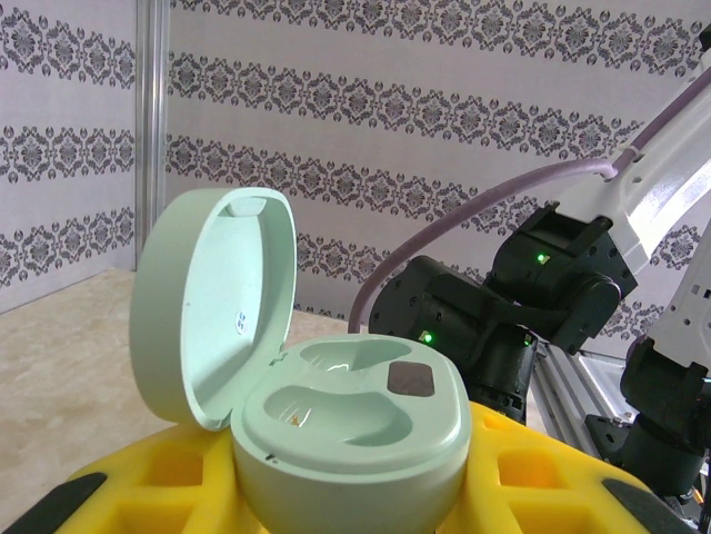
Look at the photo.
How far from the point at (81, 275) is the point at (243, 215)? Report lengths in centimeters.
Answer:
I'd say 73.2 centimeters.
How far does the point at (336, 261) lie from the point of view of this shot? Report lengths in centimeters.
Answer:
Approximately 78.3 centimeters.
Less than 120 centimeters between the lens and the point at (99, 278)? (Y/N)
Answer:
Y
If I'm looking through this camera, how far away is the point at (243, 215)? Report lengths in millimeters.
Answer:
It's about 90 millimeters away.
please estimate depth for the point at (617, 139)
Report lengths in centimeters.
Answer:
About 64.1 centimeters.
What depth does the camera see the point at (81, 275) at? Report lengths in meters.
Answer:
The depth is 0.698 meters.
